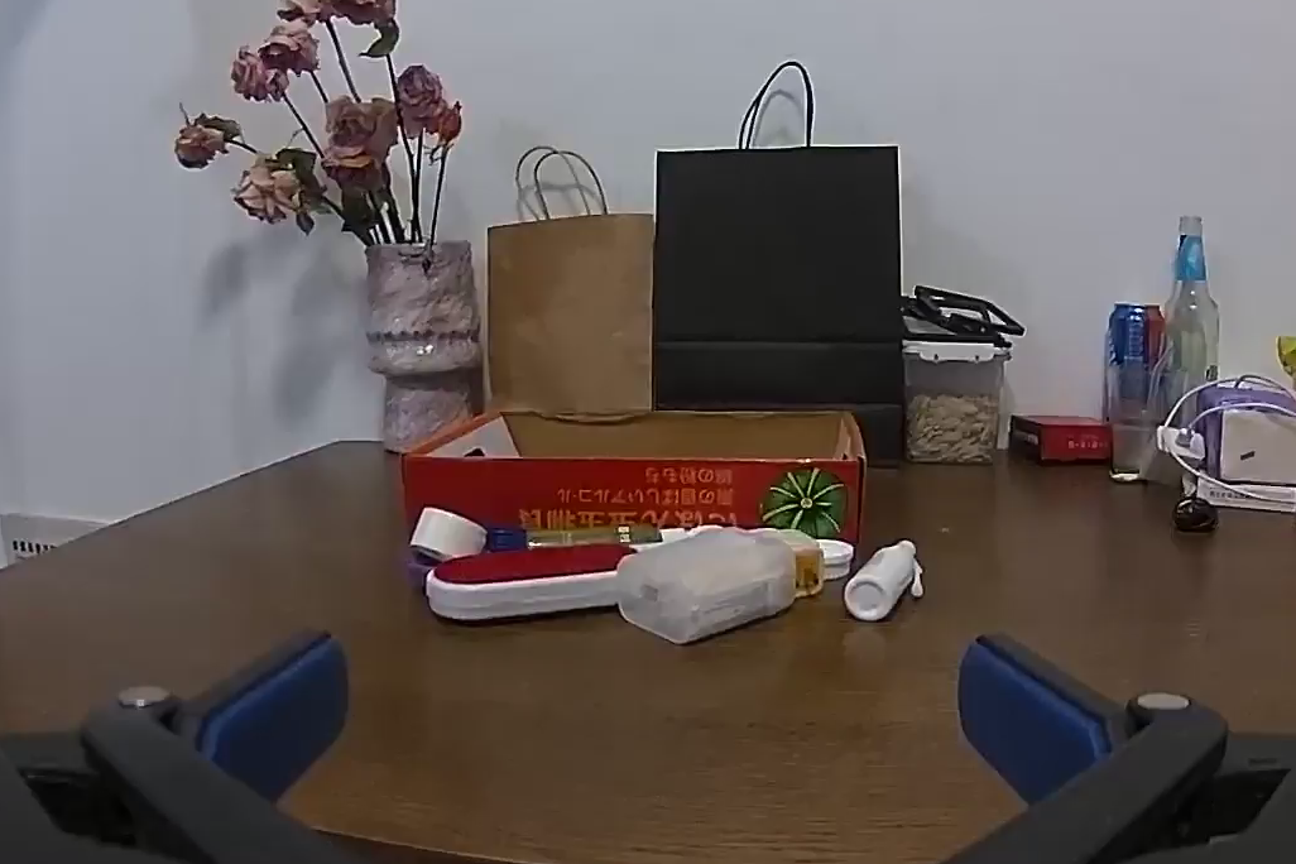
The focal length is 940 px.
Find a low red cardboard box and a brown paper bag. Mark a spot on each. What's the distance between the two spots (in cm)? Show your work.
Low red cardboard box: at (497, 468), depth ~ 66.2 cm
Brown paper bag: at (566, 279), depth ~ 105.4 cm
Offset in the image plane ~ 19.2 cm
Depth offset = 105.4 - 66.2 = 39.2 cm
Straight-line distance = sqrt(offset in the image plane**2 + depth offset**2) = sqrt(19.2**2 + 39.2**2) = 43.6 cm
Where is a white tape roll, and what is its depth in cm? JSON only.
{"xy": [440, 536], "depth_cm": 57.8}
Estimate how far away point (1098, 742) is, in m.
0.089
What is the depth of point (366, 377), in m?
1.192
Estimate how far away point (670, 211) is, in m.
0.973
